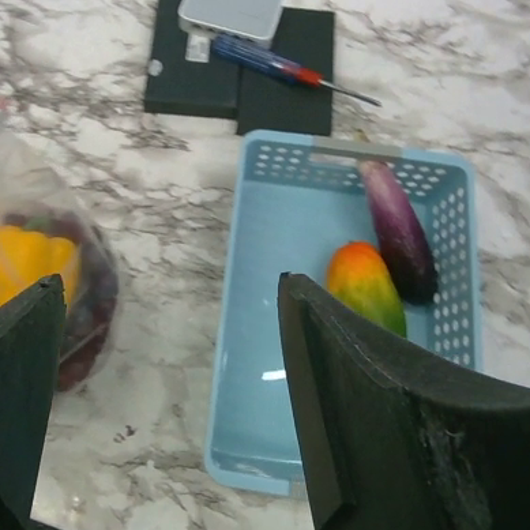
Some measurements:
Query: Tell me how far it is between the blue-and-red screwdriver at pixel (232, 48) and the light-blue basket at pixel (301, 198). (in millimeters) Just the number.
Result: 177
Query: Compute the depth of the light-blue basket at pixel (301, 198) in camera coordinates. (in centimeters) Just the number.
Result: 55.3
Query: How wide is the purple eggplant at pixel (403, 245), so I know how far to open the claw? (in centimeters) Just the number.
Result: 4.0
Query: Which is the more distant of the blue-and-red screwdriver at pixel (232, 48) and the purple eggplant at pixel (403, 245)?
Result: blue-and-red screwdriver
